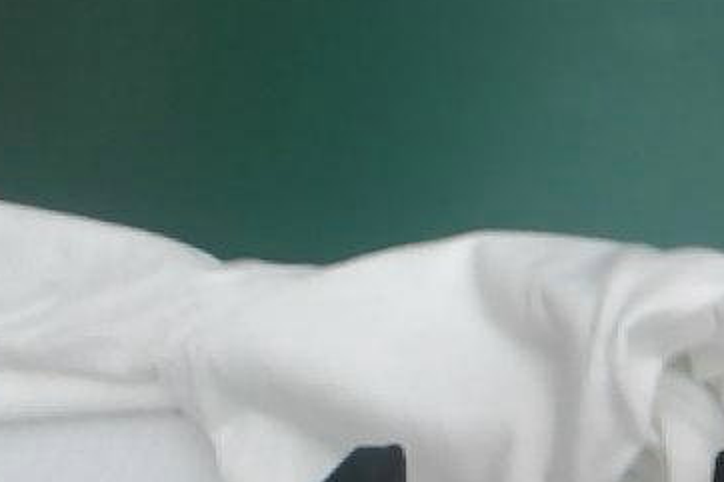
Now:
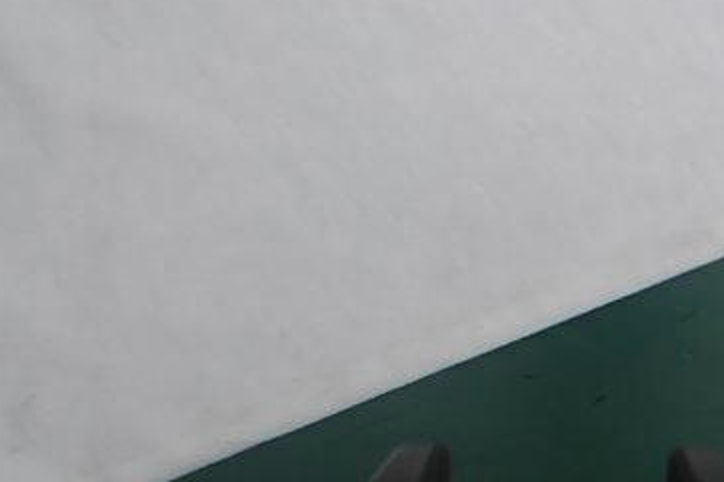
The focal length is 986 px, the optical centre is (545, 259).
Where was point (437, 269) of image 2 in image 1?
out of view
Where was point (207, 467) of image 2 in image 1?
out of view
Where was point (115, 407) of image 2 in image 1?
out of view
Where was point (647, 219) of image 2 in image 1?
out of view
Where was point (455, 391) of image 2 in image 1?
out of view
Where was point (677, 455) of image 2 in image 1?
on the gripper
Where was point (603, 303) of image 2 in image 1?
out of view
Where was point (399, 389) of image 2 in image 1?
out of view
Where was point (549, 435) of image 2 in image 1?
out of view
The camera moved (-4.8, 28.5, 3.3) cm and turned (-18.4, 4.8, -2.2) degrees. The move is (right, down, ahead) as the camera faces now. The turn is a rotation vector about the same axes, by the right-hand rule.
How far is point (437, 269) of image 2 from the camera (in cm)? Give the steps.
Same point in image 1: out of view, so can't triangulate
Depth ~ 25.6 cm
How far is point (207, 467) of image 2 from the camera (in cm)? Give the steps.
Same point in image 1: out of view, so can't triangulate
Depth ~ 26.5 cm
